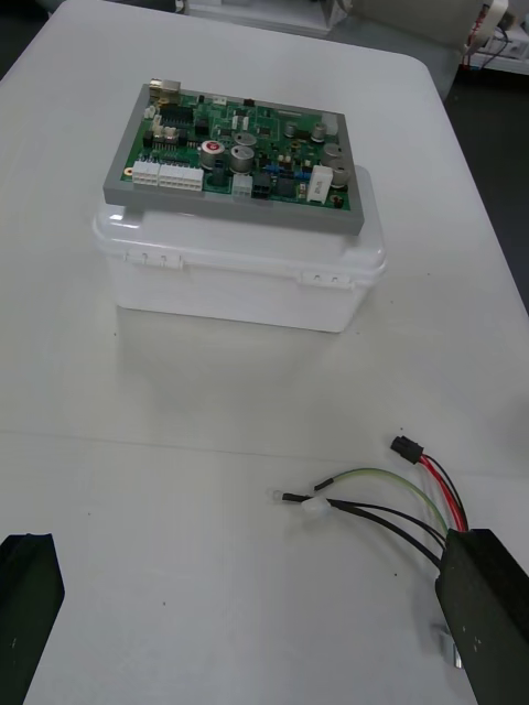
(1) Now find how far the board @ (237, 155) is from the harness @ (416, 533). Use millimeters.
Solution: They're about 329mm apart.
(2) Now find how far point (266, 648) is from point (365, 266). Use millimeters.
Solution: They're about 295mm apart.
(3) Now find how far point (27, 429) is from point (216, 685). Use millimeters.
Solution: They're about 234mm apart.
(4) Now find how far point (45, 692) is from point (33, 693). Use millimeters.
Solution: They're about 7mm apart.
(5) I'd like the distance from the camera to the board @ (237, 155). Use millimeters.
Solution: About 326mm from the camera.
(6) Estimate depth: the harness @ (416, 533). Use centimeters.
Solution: I'd estimate 34.6cm.
